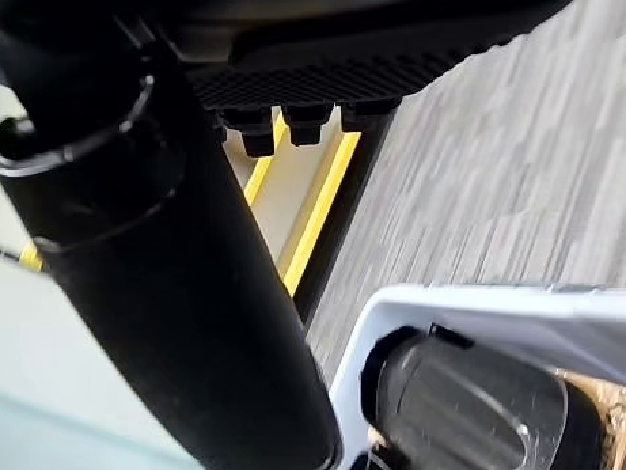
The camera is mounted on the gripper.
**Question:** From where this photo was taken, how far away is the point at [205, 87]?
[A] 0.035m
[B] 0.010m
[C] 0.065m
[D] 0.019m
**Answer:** C

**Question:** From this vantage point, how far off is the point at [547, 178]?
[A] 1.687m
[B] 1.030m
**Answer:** B

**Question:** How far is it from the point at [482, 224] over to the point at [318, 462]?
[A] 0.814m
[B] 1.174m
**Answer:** B

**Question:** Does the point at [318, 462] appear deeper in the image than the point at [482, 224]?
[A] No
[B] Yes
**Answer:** A

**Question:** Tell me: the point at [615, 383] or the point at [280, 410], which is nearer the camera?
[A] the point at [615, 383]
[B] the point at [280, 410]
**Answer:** B

